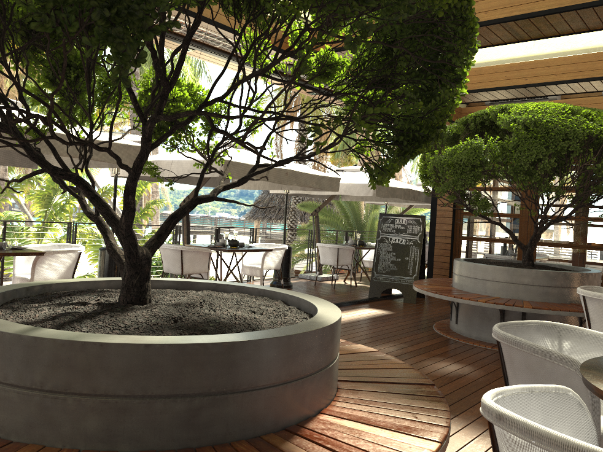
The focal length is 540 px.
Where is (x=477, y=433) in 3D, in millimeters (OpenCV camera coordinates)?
(1079, 1270, 3355)

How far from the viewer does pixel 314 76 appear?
3142mm

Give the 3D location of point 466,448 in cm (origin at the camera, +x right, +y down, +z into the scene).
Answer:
(94, 127, 312)

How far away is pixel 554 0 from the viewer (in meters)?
4.23

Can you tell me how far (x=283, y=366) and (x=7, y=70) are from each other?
123 centimetres

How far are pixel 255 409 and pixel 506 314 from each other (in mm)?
4616

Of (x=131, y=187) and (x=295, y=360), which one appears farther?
(x=131, y=187)

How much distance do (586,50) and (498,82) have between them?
2047mm

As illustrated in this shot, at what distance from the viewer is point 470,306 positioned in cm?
611

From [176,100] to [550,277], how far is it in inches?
167

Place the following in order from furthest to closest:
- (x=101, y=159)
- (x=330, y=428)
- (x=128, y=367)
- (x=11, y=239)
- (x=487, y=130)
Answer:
(x=11, y=239) → (x=487, y=130) → (x=101, y=159) → (x=330, y=428) → (x=128, y=367)

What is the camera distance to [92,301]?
2417 mm

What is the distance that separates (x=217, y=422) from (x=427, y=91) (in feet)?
5.02

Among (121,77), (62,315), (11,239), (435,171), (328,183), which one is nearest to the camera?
(121,77)

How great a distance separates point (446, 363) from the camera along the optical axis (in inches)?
197

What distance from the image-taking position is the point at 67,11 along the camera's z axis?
1.17m

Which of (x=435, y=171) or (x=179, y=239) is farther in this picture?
(x=179, y=239)

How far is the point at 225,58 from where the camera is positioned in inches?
233

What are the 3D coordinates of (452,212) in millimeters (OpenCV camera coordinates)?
(2738, -241, 9875)

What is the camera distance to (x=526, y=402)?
1725mm

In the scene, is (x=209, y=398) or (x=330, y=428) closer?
(x=209, y=398)

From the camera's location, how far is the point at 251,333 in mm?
1886

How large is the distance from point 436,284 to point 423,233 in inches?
86.8
